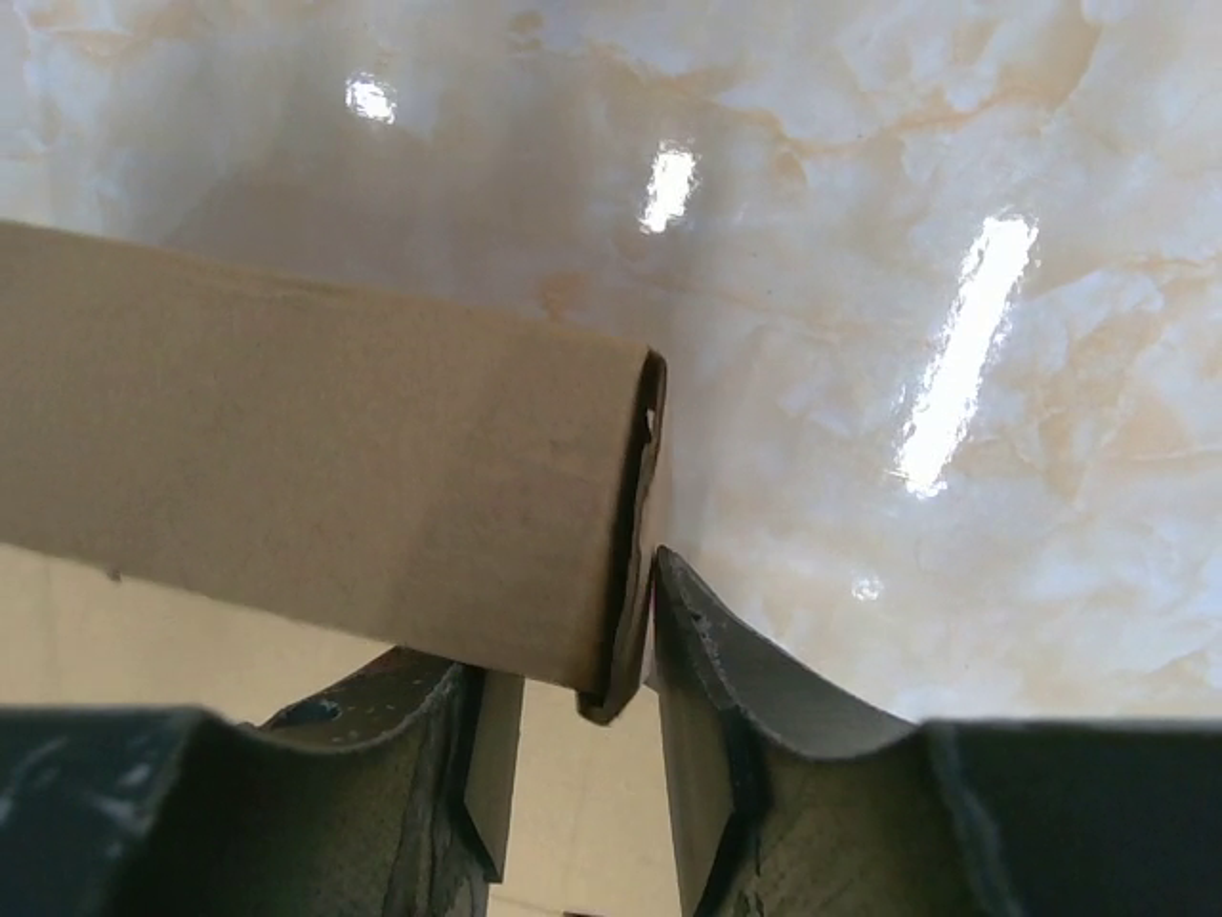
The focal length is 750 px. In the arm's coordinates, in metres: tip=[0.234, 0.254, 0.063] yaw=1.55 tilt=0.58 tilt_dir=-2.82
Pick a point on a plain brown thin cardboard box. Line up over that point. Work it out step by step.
Plain brown thin cardboard box: at (413, 472)
Where the gripper would land: (636, 479)
Offset right in the image ≈ -0.018 m
Offset up in the image ≈ 0.033 m
Image right, in the arm's axes = (cos(yaw), sin(yaw)) = (cos(1.55), sin(1.55)) = (0.021, 1.000)
Image up, in the arm's axes = (-sin(yaw), cos(yaw)) = (-1.000, 0.021)
Move = offset right * image right + offset up * image up = -0.018 * (0.021, 1.000) + 0.033 * (-1.000, 0.021) = (-0.033, -0.017) m
Goal = tip + move = (0.234, 0.254) + (-0.033, -0.017) = (0.201, 0.237) m
Distance to move = sqrt((-0.033)^2 + (-0.017)^2) = 0.037 m
Already lined up (within 0.02 m)? 0.037 >= 0.02, so no
